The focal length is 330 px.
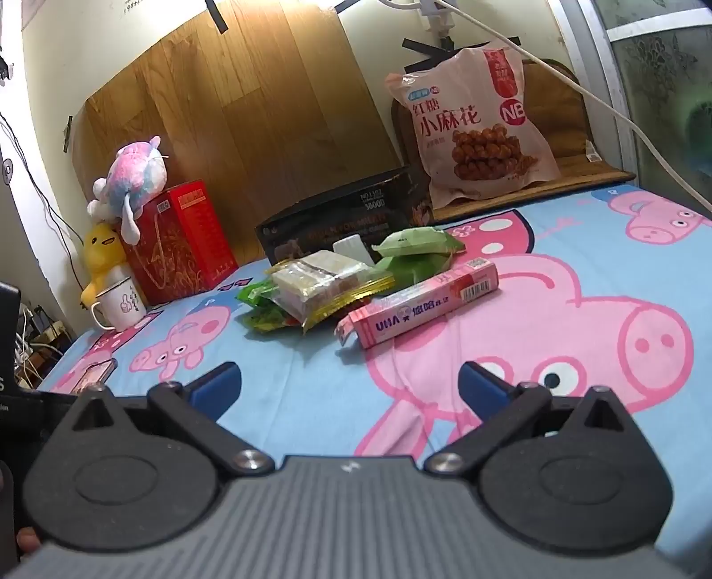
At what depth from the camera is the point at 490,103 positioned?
1.317 feet

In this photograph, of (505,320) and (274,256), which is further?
(274,256)

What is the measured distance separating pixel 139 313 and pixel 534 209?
2.237 feet

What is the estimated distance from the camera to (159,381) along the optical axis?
297 millimetres

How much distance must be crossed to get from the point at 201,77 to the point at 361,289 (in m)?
0.560

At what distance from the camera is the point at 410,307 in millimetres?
229

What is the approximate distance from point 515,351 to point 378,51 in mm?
536

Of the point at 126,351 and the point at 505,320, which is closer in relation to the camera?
the point at 505,320

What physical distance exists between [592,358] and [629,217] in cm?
21.9

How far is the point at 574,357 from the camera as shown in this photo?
154 mm

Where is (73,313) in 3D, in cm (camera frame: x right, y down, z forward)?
(-76.6, 7.9, 68.6)

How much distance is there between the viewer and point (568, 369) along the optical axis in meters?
0.149

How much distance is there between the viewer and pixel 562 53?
40.9 centimetres

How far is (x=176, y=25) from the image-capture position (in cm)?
46.3

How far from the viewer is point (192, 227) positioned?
0.532 m

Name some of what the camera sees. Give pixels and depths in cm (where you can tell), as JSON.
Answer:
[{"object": "white mug", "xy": [120, 305], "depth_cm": 52.1}, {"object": "open black box", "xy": [347, 218], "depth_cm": 36.0}, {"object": "long pink box", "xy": [418, 303], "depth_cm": 23.0}, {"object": "large pink snack bag", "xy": [476, 125], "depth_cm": 41.7}, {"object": "white cable", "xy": [627, 121]}, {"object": "red gift box", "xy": [183, 241], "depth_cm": 52.6}]

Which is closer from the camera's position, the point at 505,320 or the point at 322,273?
the point at 505,320

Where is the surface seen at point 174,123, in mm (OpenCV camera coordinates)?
(-359, -334, 557)
